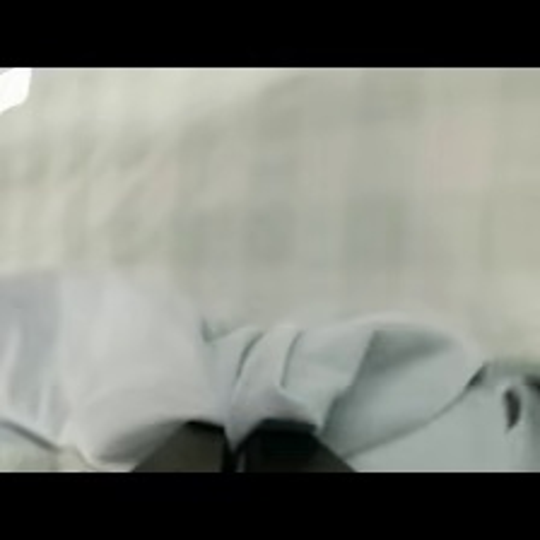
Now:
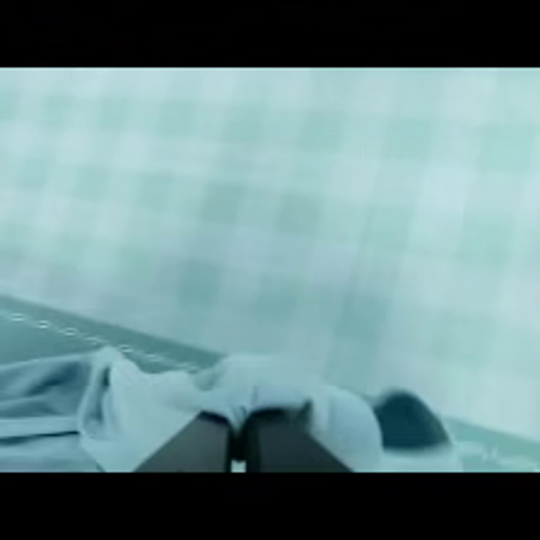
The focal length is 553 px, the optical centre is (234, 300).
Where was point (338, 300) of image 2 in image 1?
out of view
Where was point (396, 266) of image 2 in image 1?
out of view
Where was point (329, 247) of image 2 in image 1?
out of view
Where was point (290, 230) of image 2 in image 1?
out of view
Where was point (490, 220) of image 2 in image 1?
out of view
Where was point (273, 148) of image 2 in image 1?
out of view
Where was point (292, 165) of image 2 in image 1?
out of view
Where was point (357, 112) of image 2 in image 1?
out of view
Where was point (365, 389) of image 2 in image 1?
out of view
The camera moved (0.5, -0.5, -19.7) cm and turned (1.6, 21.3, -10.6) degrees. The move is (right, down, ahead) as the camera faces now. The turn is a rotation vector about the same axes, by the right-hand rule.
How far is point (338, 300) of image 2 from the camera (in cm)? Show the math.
Same point in image 1: out of view, so can't triangulate
Estimated depth ≈ 46.8 cm
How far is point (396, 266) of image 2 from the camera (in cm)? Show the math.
Same point in image 1: out of view, so can't triangulate
Estimated depth ≈ 45.7 cm
